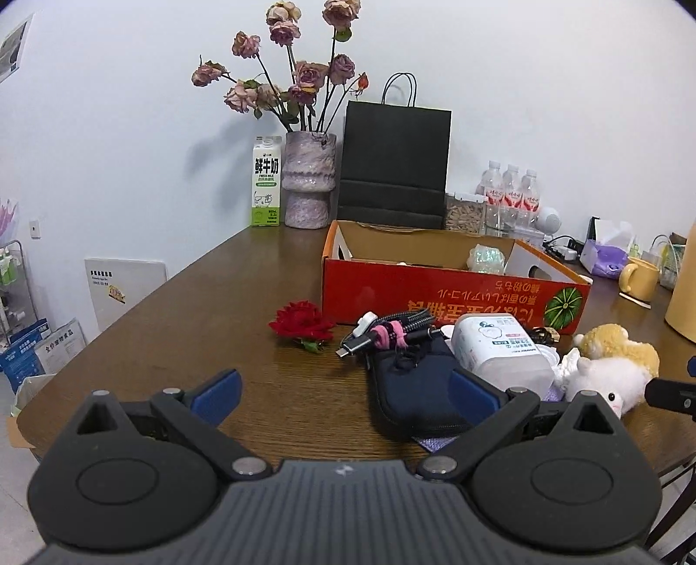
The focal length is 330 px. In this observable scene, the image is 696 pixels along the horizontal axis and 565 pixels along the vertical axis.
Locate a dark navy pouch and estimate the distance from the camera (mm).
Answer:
(413, 391), 201 mm

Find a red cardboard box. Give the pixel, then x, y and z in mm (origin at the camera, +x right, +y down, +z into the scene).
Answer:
[435,300], at (93, 10, 324)

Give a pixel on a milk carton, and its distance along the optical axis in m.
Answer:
[266,183], 0.753 m

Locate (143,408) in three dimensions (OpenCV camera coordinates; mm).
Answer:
(-63, 37, 83)

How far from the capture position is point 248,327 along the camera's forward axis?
32.4 centimetres

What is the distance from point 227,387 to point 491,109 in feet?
3.031

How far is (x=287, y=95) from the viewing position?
64.3 cm

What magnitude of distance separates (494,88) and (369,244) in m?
0.635

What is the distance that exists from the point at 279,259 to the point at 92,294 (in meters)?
1.015

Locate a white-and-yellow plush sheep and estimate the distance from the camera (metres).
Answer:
(609, 374), 0.189 metres

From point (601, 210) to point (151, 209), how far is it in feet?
4.794

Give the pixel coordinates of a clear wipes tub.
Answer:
(500,348)

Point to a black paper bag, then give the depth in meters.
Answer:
(394, 161), 0.709 meters

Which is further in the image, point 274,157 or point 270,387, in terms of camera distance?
point 274,157

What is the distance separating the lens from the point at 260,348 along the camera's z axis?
0.288 metres

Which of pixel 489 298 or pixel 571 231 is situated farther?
pixel 571 231

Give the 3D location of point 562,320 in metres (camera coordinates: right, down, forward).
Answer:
(0.265, 0.036, 0.331)

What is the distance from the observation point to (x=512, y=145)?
2.484 feet

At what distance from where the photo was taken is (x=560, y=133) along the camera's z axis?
72.1cm

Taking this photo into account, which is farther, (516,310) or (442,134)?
(442,134)

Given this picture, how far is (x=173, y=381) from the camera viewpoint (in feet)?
0.756

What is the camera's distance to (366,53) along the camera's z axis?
27.34 inches

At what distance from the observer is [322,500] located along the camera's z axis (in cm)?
4.9
